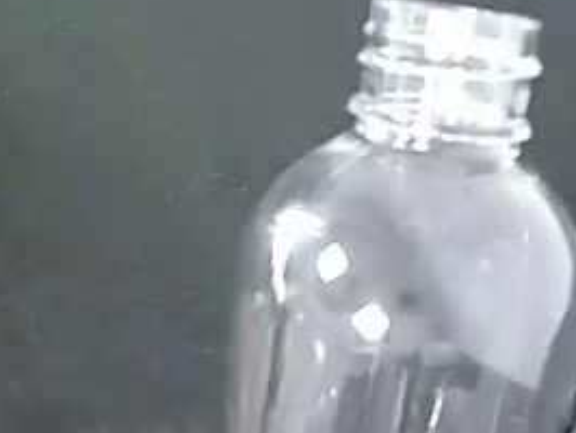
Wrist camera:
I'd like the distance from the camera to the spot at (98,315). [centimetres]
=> About 30.4 cm.
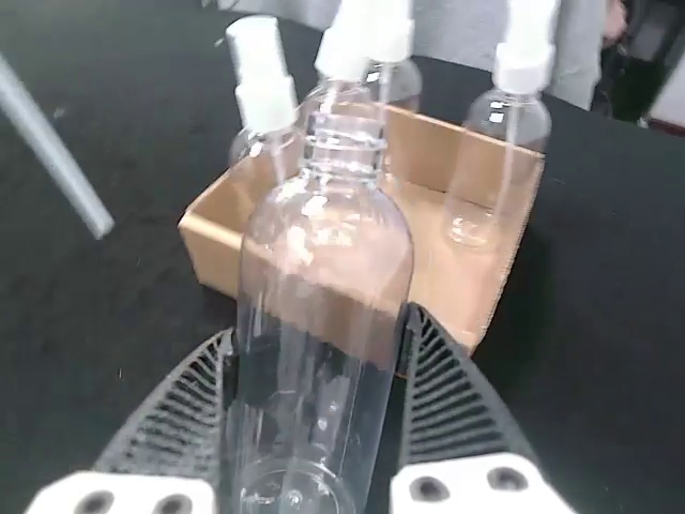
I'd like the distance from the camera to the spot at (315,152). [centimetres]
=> About 11.0 cm.
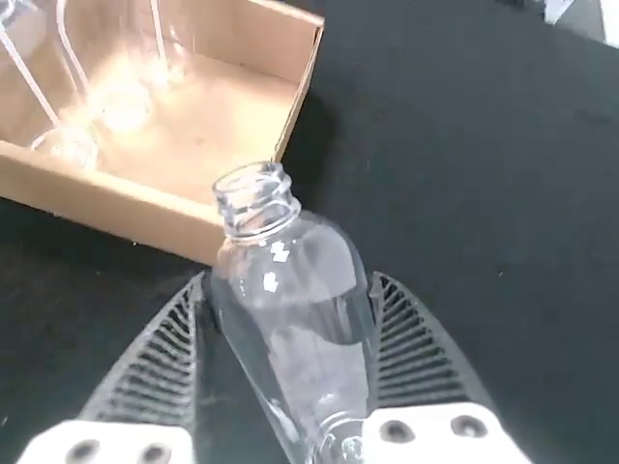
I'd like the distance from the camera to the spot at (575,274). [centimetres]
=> About 25.7 cm.
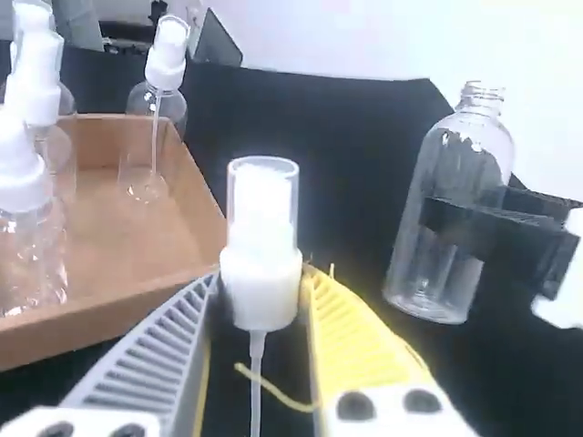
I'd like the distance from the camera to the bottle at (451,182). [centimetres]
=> About 20.7 cm.
